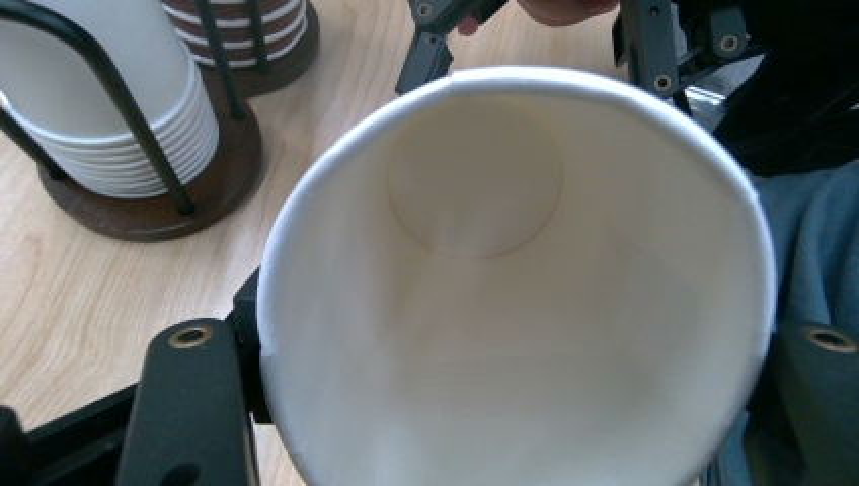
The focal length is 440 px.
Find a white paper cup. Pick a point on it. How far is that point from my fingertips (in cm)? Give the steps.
Where the fingertips would meet: at (468, 250), depth ≈ 11.2 cm
White paper cup: at (517, 288), depth ≈ 12.9 cm
Ahead = object depth - fingertip depth = 12.9 - 11.2 = 1.7 cm
Right of the fingertips ≈ 1.6 cm
Down from the fingertips ≈ 1.1 cm
Distance = sqrt(ahead^2 + right^2 + down^2) = sqrt(1.7^2 + 1.6^2 + 1.1^2) = 2.6 cm
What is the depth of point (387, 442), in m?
0.09
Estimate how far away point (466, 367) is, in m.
0.11
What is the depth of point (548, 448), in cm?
8.8
